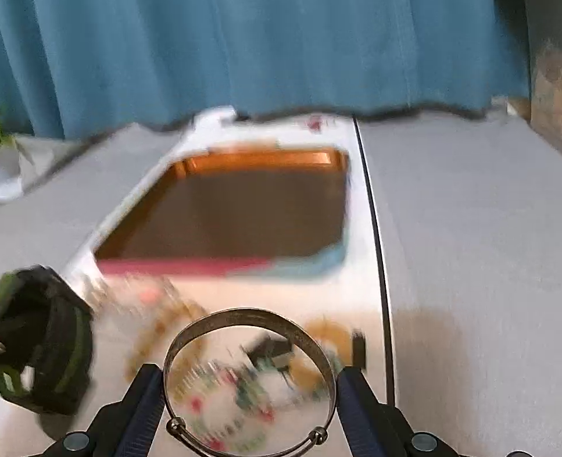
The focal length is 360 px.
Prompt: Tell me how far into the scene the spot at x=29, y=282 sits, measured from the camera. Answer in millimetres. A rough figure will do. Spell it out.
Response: One hundred thirty-three millimetres.

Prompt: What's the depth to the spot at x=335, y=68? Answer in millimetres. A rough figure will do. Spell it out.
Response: Five hundred fifty-nine millimetres.

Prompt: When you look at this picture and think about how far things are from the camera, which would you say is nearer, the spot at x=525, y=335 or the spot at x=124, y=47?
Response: The spot at x=525, y=335.

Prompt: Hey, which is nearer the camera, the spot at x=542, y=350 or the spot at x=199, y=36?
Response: The spot at x=542, y=350.

